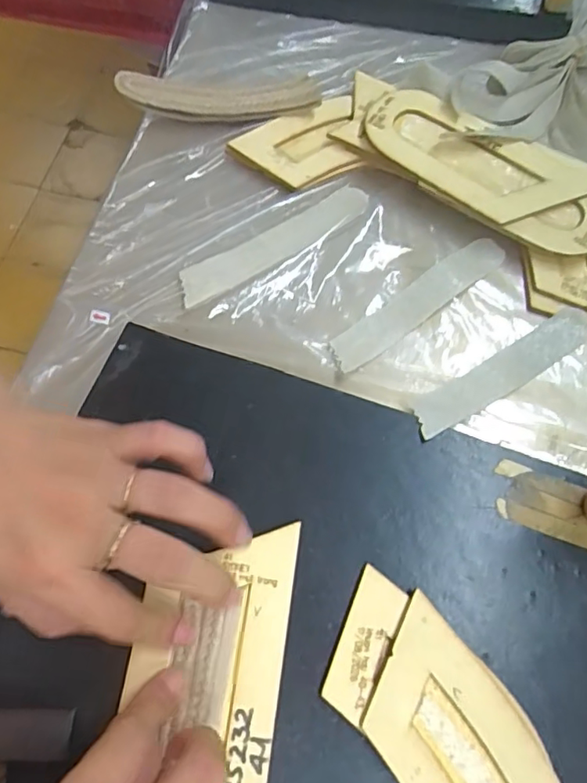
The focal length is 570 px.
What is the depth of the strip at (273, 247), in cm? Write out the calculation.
Endpoints: (182, 293), (367, 197)
Physical size ≈ 13.9 cm
Apparent size = √((367 − 182)² + (293 − 197)²) = 208 px
Depth = focal length × physical size / apparent size = 570 × 13.9 / 208 = 38.1 cm
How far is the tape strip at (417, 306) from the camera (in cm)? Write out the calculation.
Endpoints: (335, 362), (496, 243)
Physical size ≈ 12.9 cm
Apparent size = √((496 − 335)² + (362 − 243)²) = 200 px
Depth = focal length × physical size / apparent size = 570 × 12.9 / 200 = 36.8 cm
